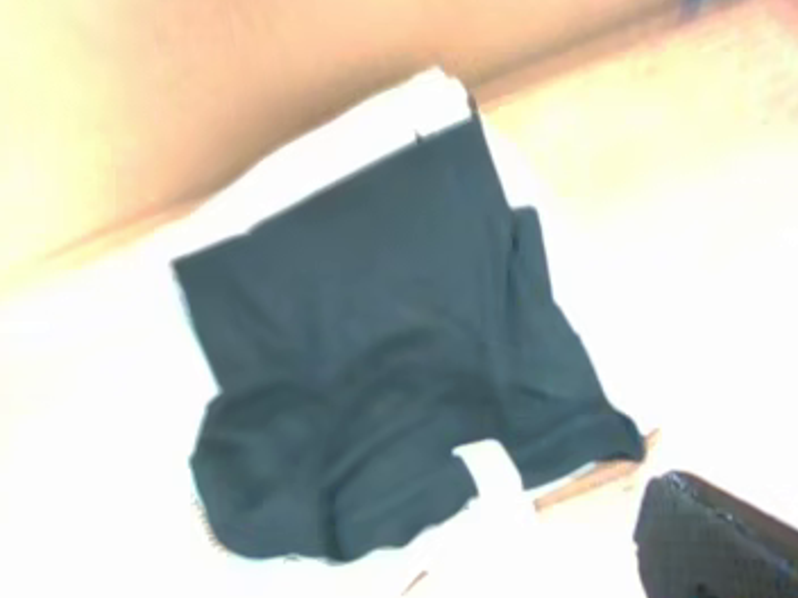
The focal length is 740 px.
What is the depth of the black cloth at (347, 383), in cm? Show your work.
True span ≈ 22.4 cm
Edges: (193, 455), (549, 290)
Span in the image = √((549 − 193)² + (455 − 290)²) = 392 px
Depth = focal length × true span / span in the image = 740 × 22.4 / 392 = 42.3 cm
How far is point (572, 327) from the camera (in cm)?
41.1
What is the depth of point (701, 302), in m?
0.496
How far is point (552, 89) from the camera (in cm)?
60.1
